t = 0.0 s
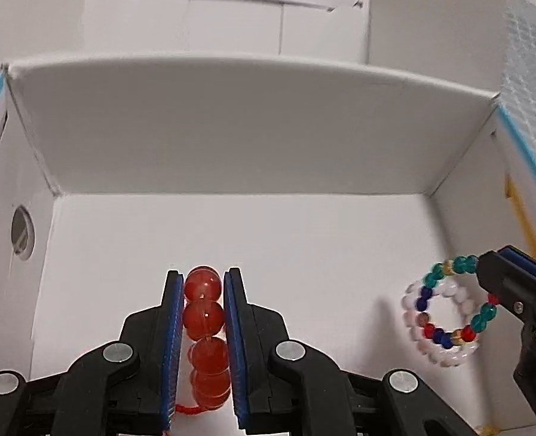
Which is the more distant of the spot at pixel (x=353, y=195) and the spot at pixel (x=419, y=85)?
The spot at pixel (x=353, y=195) is more distant.
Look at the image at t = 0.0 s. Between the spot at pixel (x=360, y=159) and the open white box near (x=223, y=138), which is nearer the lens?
That would be the open white box near (x=223, y=138).
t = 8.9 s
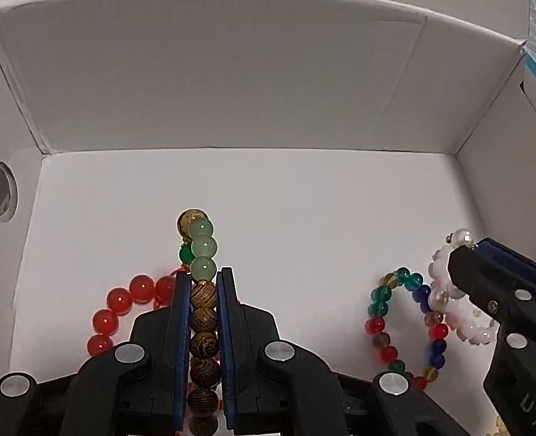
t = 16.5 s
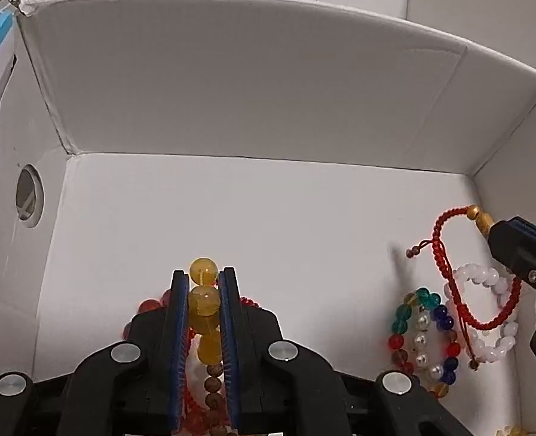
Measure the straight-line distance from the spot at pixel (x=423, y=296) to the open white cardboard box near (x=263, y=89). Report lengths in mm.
roughly 160 millimetres
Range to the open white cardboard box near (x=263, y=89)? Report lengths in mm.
Close to 194 millimetres.
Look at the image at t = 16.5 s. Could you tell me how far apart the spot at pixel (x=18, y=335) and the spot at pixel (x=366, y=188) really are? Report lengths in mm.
Around 239 millimetres, point to point.
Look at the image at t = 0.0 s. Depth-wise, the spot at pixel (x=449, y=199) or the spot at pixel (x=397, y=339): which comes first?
The spot at pixel (x=397, y=339) is the nearer one.
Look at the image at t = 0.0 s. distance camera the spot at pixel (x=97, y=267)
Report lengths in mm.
Around 227 millimetres.
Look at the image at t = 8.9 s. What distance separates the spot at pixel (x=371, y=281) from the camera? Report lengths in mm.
219 millimetres from the camera.
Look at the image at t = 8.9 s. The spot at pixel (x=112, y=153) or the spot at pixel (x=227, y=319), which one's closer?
Closer: the spot at pixel (x=227, y=319)
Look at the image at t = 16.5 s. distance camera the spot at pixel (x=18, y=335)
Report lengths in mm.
Close to 145 millimetres.
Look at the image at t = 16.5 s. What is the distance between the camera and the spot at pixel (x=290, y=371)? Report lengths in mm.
The depth is 76 millimetres.
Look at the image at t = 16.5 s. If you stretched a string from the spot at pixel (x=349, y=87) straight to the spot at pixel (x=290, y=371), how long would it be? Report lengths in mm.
About 167 millimetres.
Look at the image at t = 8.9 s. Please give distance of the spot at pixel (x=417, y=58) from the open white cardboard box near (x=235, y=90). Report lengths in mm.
roughly 114 millimetres
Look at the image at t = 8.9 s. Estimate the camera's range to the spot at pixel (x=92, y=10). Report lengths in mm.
Somewhere near 140 millimetres.
